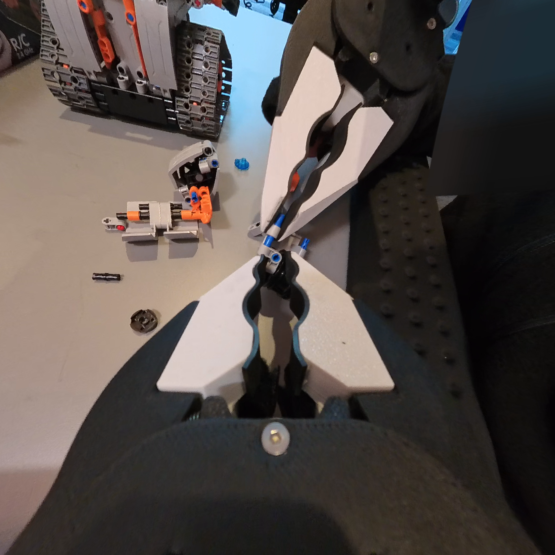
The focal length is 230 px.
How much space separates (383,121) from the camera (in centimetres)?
14.4

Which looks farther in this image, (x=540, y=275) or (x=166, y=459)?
(x=540, y=275)

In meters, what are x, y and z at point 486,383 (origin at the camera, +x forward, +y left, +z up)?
(0.158, -0.142, -0.072)

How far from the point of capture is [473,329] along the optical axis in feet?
0.601

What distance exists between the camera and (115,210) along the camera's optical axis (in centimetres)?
19.7

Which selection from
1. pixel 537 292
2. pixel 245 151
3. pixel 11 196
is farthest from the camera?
pixel 245 151

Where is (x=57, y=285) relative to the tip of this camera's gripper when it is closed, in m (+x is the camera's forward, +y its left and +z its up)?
(0.008, 0.150, -0.021)

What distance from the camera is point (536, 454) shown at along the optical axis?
0.439ft

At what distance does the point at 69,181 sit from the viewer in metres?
0.202

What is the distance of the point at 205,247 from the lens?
198 millimetres

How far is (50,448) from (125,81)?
0.288 meters

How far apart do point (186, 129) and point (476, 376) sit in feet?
1.127

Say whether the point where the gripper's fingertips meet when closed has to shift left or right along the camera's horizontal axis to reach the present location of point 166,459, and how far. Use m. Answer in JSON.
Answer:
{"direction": "left", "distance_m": 0.022}

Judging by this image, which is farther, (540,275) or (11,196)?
(11,196)

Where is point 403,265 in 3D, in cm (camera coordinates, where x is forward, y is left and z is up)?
(20.4, -11.1, 1.1)

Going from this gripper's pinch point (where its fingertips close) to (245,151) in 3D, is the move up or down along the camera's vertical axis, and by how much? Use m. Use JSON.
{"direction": "up", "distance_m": 0.130}

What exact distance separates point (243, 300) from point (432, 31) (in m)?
0.189

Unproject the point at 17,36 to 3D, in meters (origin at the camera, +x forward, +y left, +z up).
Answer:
(0.252, 0.282, 0.261)

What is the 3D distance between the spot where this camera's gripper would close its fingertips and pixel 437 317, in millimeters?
139

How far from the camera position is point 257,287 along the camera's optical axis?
0.102 meters

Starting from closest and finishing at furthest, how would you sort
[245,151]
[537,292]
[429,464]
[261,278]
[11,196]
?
1. [429,464]
2. [261,278]
3. [537,292]
4. [11,196]
5. [245,151]

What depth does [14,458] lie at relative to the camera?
0.116 metres

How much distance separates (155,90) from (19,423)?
27.3 cm

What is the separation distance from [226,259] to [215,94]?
0.167m

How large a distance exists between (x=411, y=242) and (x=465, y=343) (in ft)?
0.314

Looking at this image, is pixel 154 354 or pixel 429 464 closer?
pixel 429 464

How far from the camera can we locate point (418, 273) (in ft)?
0.665
